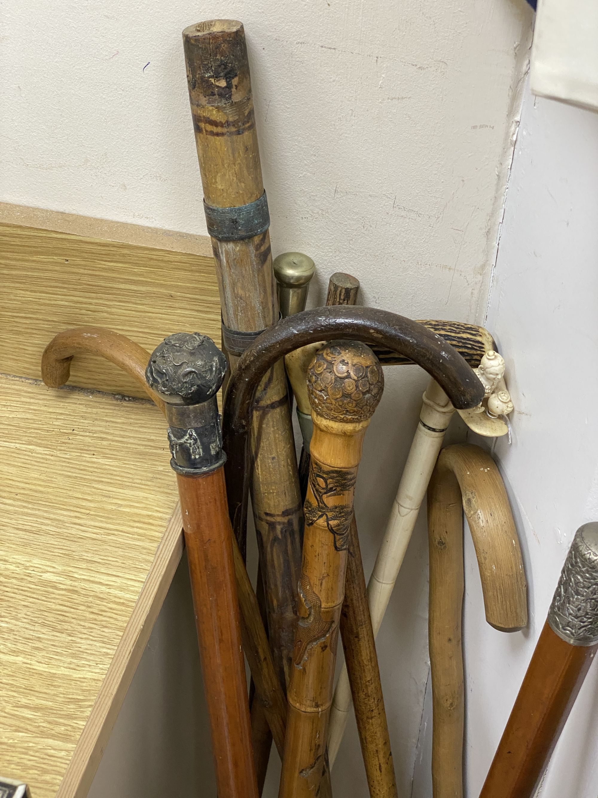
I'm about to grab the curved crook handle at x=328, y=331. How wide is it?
Roughly 11.4cm

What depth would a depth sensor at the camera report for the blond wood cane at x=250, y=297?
Roughly 54.0cm

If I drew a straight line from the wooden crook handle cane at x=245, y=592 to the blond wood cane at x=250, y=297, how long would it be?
Roughly 17.3cm

